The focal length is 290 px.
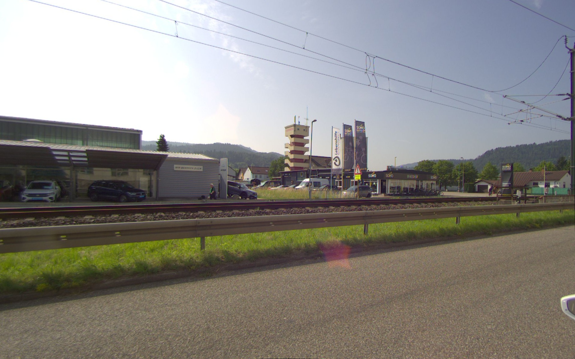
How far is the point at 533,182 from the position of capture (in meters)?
74.4

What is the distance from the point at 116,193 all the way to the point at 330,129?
26.0m

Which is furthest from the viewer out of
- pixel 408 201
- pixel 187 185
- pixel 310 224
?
pixel 187 185

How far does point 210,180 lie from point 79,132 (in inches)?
710

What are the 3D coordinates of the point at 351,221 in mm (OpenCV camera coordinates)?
(1450, 912, 6972)

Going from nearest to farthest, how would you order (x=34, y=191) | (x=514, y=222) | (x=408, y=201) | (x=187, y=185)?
(x=514, y=222), (x=408, y=201), (x=34, y=191), (x=187, y=185)

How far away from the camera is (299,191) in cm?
4345

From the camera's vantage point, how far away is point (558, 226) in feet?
34.1

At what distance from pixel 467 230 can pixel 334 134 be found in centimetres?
3187

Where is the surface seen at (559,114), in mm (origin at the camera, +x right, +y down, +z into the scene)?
(19479, -4645, 21253)

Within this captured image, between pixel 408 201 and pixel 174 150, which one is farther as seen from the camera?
pixel 174 150

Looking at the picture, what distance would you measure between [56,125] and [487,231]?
137 ft

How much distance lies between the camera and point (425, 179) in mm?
57458

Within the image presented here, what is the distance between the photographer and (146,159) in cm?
2500

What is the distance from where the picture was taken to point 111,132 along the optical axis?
36.5m

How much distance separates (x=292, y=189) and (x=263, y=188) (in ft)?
35.5

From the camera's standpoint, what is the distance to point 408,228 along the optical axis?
7.83 meters

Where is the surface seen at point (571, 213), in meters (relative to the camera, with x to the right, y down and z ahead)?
(12.30, 1.33, 12.86)

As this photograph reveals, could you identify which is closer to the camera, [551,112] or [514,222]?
[514,222]

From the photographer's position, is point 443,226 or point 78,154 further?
point 78,154

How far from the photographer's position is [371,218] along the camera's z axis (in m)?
7.24

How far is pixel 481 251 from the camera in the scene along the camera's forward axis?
21.0ft

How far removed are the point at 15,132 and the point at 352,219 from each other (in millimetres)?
40273
